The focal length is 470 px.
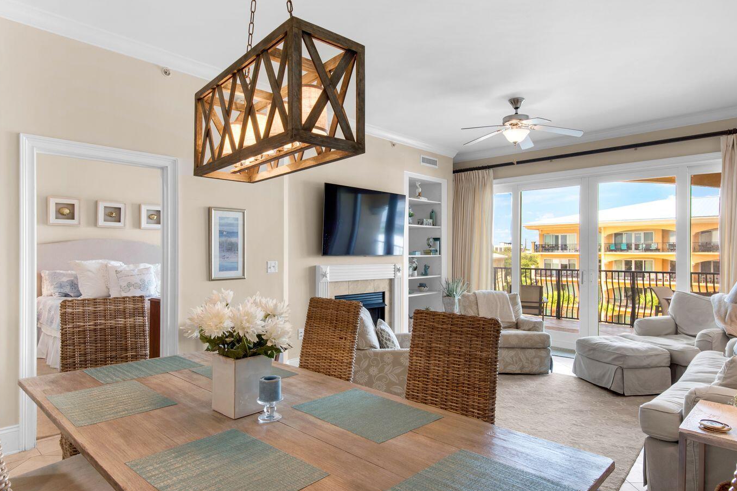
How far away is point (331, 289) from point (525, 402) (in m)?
2.25

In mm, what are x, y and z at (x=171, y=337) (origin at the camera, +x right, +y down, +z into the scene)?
(-1493, 705, 3600)

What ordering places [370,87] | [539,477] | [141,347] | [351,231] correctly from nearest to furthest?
[539,477]
[141,347]
[370,87]
[351,231]

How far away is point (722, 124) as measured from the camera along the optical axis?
4.77 m

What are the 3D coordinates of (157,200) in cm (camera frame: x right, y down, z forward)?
(-292, -63, 659)

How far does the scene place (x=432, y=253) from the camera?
21.9 ft

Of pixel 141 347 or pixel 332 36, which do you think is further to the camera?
pixel 141 347

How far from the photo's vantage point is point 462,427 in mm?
1510

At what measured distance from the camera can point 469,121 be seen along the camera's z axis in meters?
5.25

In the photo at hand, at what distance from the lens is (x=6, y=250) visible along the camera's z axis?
9.48 feet

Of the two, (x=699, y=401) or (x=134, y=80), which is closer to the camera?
(x=699, y=401)

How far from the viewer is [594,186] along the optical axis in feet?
18.7

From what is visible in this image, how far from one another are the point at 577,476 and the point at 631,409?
3014mm

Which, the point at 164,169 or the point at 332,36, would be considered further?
the point at 164,169

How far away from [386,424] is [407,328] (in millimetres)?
4532

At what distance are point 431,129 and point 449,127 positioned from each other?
0.23m

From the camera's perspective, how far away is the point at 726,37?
3174mm

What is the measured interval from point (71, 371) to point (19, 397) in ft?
3.14

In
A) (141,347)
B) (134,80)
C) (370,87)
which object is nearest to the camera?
(141,347)

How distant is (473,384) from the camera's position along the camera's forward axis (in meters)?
1.78

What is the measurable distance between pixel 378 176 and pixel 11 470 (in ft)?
13.9

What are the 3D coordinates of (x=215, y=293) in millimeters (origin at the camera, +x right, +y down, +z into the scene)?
(-565, 178, 1747)

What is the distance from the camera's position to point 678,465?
2218mm
